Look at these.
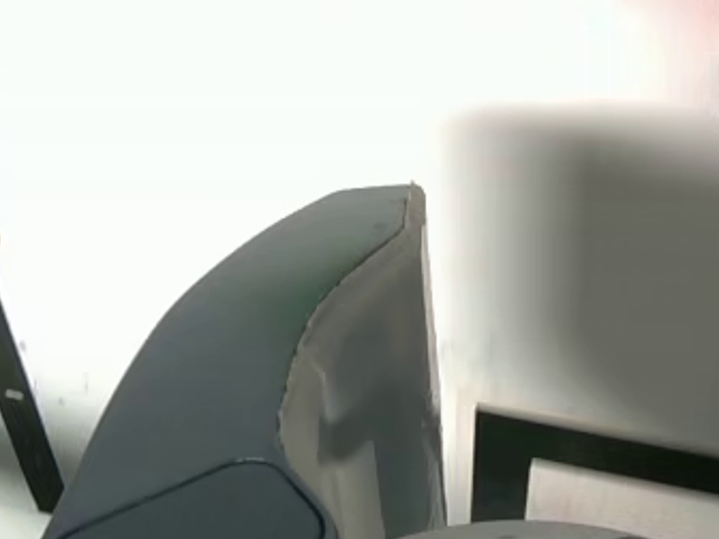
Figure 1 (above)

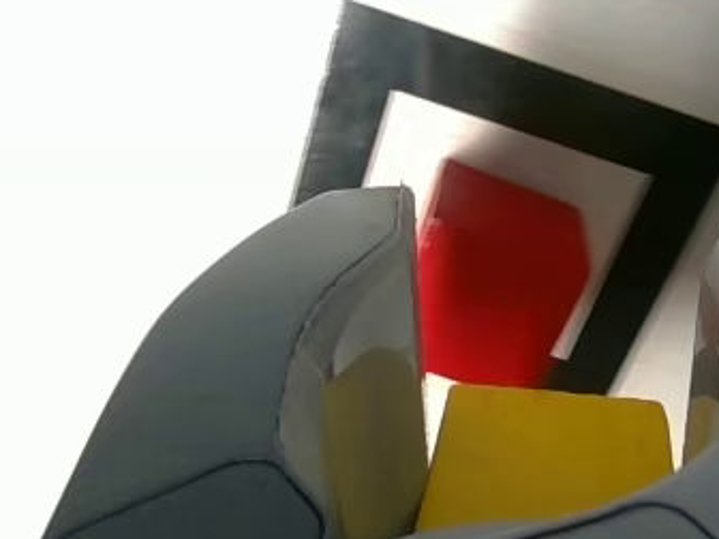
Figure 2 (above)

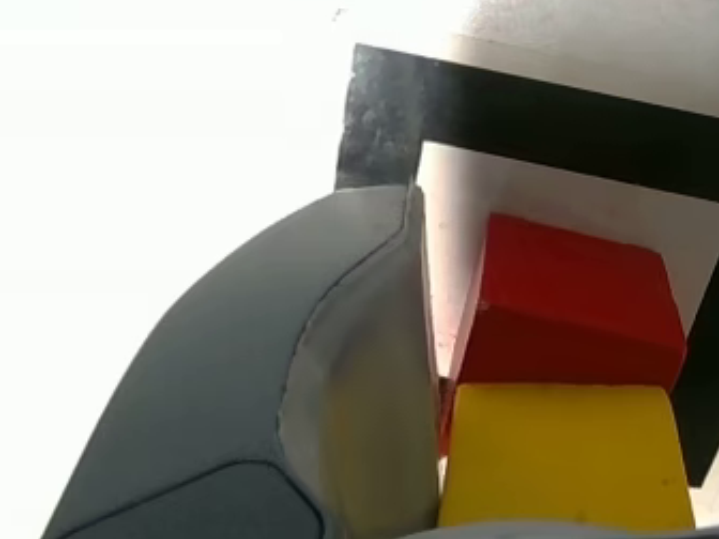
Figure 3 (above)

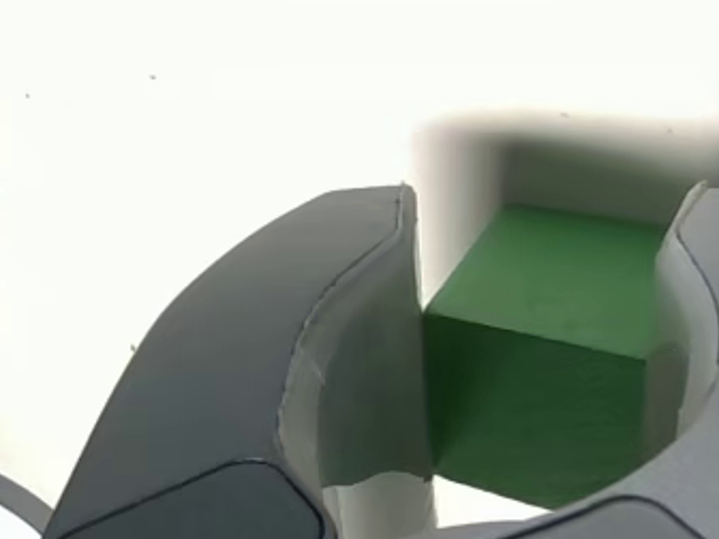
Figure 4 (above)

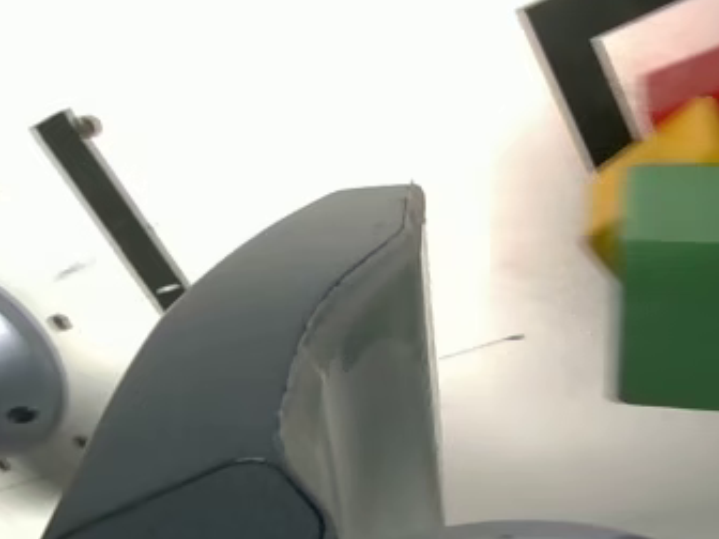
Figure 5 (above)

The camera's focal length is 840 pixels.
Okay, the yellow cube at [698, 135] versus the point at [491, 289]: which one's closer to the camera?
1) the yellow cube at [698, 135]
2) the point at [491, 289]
1
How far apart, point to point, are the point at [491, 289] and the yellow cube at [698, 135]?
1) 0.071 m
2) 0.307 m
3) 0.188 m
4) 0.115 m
4
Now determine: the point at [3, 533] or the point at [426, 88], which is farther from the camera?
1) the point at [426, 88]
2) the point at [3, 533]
2
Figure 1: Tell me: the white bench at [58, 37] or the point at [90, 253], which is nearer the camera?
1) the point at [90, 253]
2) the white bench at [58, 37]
2
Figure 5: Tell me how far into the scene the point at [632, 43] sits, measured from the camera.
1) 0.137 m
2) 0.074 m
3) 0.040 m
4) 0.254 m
4
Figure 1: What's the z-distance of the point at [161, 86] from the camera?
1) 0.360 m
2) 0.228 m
2
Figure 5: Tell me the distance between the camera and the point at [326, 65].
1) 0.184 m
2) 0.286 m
2
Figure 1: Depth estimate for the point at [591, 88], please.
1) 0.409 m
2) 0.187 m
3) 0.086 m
2
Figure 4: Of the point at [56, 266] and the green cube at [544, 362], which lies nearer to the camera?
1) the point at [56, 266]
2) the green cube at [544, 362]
2
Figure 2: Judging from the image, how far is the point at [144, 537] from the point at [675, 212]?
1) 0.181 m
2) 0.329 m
1
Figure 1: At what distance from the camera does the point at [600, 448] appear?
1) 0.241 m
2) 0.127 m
1
